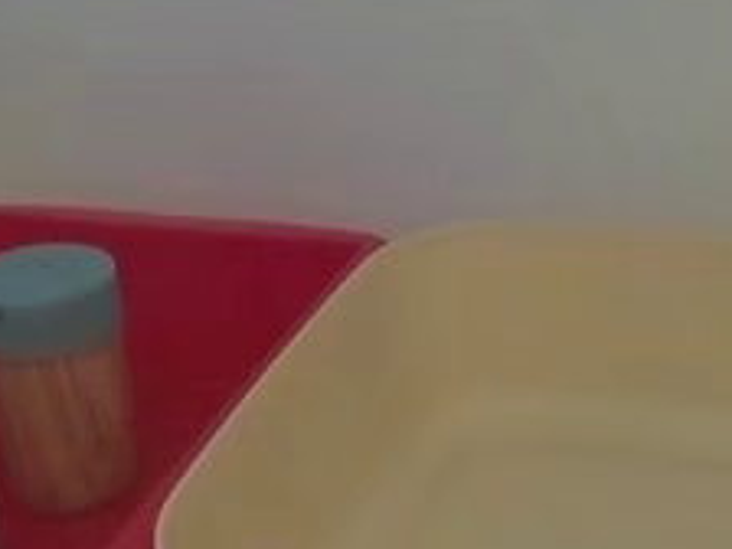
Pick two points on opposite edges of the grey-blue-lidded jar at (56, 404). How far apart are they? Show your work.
True size ≈ 8.9 cm
Endpoints: (34, 248), (71, 510)
Size in pixels = sqrt((71 - 34)^2 + (510 - 248)^2) = 265 px
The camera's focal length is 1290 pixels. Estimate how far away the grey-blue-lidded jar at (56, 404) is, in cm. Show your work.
Distance = focal length * true size / size in pixels = 1290 * 8.9 / 265 = 43.3 cm
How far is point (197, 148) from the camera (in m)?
0.56
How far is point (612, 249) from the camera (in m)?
0.47
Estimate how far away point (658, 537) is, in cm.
42.0
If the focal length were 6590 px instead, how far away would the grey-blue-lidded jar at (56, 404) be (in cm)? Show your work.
Distance = focal length * true size / size in pixels = 6590 * 8.9 / 265 = 221.3 cm
